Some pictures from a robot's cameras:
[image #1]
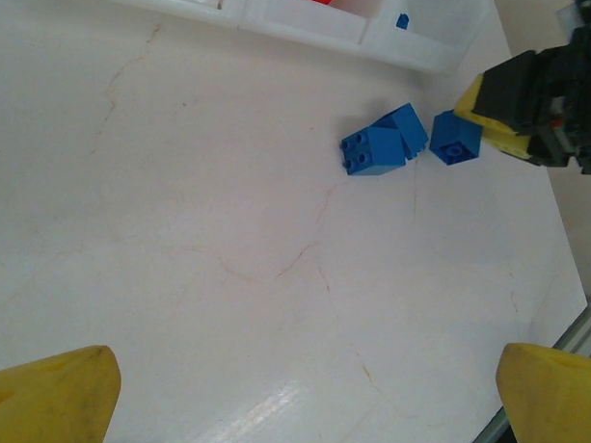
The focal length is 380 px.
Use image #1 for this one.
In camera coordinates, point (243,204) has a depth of 260 mm.
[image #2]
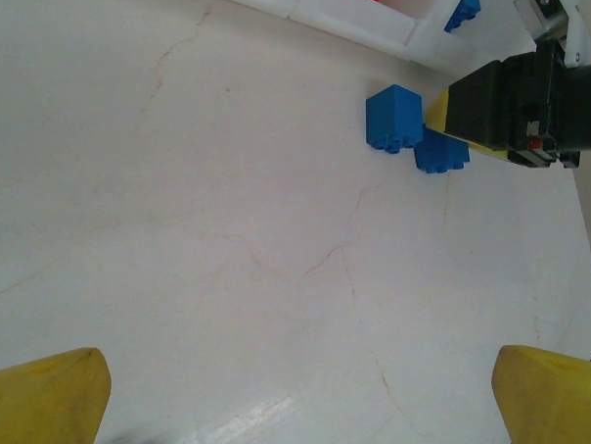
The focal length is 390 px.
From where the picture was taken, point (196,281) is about 219 mm away.
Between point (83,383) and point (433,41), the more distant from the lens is point (433,41).
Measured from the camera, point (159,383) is 201 mm away.
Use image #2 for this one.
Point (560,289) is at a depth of 468 mm.
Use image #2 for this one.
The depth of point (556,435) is 73 mm.
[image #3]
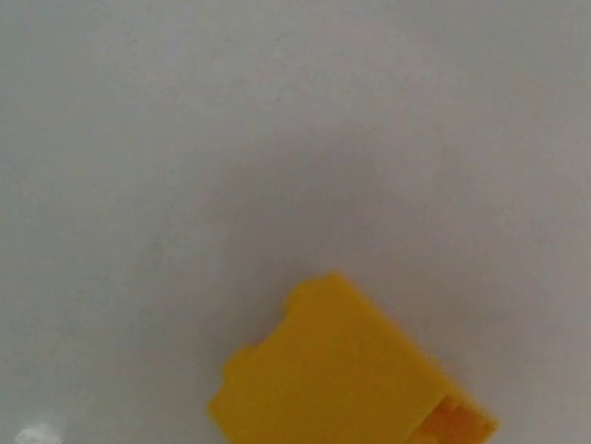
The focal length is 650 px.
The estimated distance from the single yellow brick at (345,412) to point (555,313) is 50 mm.
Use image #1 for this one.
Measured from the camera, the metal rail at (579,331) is 514 mm away.
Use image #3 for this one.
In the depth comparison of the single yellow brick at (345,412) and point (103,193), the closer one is the single yellow brick at (345,412).
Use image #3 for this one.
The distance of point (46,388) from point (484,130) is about 90 mm.
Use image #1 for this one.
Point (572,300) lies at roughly 518 mm from the camera.
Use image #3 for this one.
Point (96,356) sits 117 mm from the camera.
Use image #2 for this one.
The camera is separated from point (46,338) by 176 mm.
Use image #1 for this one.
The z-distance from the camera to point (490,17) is 526 mm.
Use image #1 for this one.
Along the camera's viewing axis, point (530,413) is 80 mm out.
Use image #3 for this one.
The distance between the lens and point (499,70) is 116 mm.
